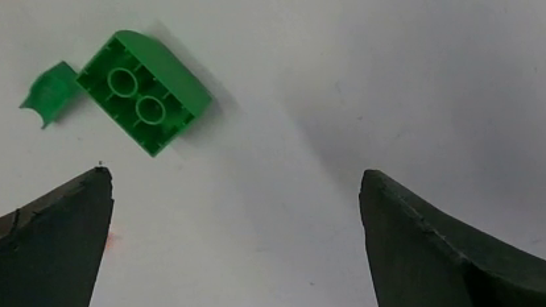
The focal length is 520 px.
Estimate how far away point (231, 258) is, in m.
0.27
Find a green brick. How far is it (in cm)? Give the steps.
Position in the image: (143, 92)
Opposite edges: (103, 47), (184, 128)
Span in the image = √((184 - 103)² + (128 - 47)²) = 115 px
Real span ≈ 4.6 cm
Depth = focal length · real span / span in the image = 520 · 4.6 / 115 = 20.8 cm
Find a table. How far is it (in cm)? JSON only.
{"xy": [235, 185], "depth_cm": 24.9}
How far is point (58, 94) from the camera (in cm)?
23.4
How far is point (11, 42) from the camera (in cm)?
24.3
